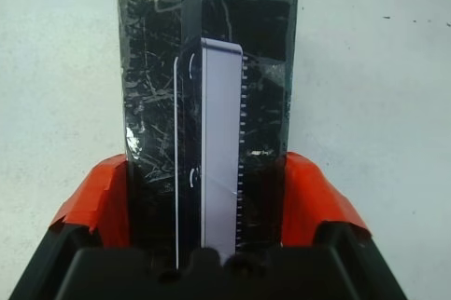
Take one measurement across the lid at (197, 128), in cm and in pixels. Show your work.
Physical size ~ 5.8 cm
Edges: (126, 128), (286, 130)
Size in pixels = sqrt((286 - 126)**2 + (130 - 128)**2) = 160 px
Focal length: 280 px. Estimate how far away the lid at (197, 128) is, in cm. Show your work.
Distance from the camera = focal length * physical size / size in pixels = 280 * 5.8 / 160 = 10.2 cm
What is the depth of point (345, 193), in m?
0.148
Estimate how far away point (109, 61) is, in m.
0.136
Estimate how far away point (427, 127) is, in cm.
15.3
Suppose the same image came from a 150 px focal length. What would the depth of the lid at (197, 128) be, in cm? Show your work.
Distance from the camera = focal length * physical size / size in pixels = 150 * 5.8 / 160 = 5.4 cm
